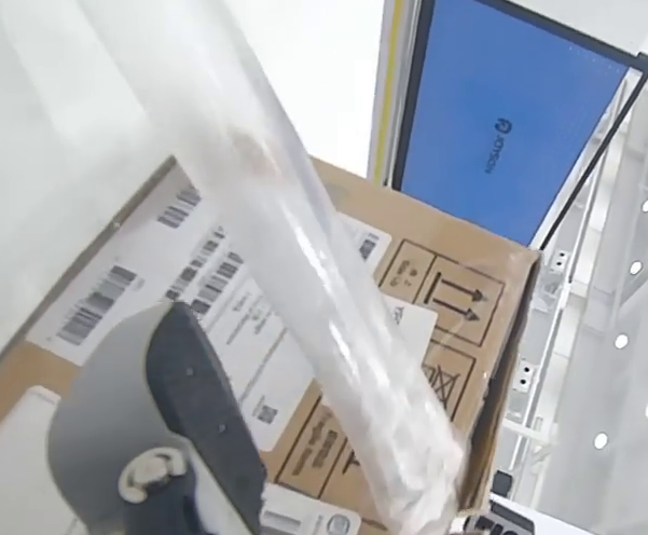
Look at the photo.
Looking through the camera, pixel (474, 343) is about 196mm away.
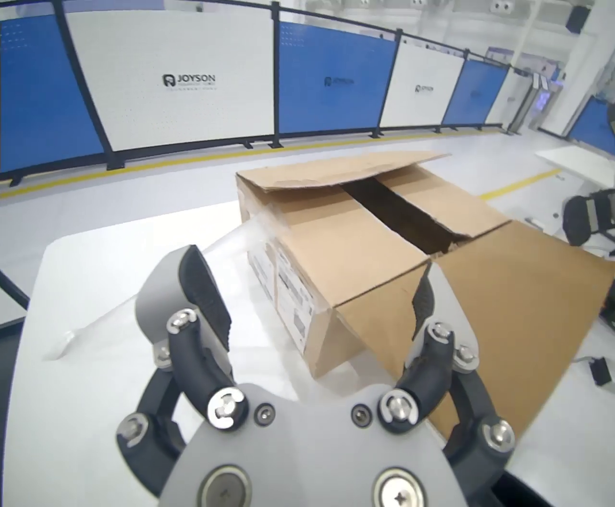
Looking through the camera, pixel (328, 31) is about 2087mm away.
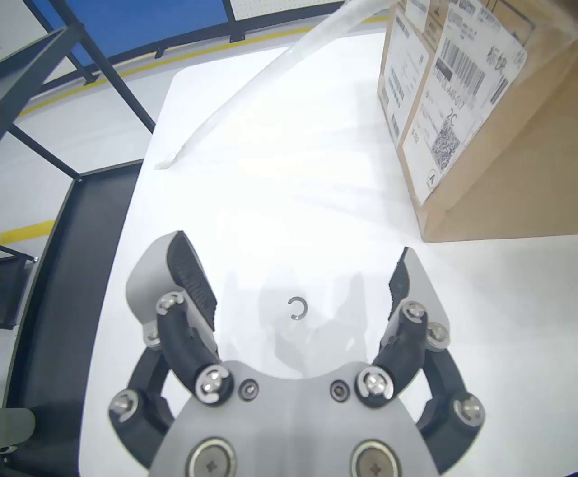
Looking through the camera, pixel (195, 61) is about 1745mm away.
